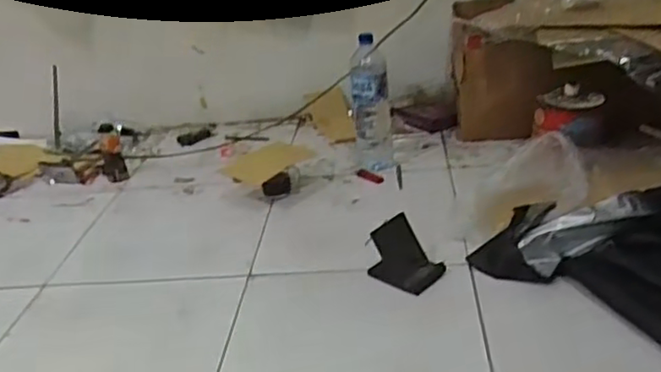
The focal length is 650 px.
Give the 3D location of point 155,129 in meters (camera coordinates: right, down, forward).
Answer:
(-0.539, -0.173, 2.001)

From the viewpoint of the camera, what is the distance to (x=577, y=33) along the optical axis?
132.1cm

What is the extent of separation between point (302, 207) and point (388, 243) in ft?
1.086

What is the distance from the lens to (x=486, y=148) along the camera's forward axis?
1599 mm

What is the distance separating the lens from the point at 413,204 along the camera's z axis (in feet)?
4.482

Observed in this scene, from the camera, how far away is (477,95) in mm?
1594

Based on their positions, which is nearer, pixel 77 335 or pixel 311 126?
pixel 77 335

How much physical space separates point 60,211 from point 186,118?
0.561m

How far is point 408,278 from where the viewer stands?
1125mm

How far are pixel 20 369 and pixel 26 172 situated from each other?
0.815 meters

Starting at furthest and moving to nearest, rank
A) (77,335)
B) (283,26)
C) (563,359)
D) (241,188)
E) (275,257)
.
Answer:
1. (283,26)
2. (241,188)
3. (275,257)
4. (77,335)
5. (563,359)

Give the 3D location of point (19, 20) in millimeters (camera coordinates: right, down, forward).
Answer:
(-921, -489, 1927)

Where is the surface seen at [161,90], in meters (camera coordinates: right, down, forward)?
(-0.512, -0.288, 1.970)

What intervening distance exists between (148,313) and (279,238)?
0.299m

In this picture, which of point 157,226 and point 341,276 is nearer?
point 341,276

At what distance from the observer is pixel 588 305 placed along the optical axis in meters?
1.023

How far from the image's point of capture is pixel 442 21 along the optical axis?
1.906 meters

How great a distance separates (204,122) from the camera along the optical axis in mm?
2014

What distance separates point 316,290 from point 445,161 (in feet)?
1.923

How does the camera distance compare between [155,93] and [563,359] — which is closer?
[563,359]

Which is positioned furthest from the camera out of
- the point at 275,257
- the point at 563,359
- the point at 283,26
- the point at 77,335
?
the point at 283,26

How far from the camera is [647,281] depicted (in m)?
1.055

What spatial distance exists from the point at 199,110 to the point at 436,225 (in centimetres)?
100.4
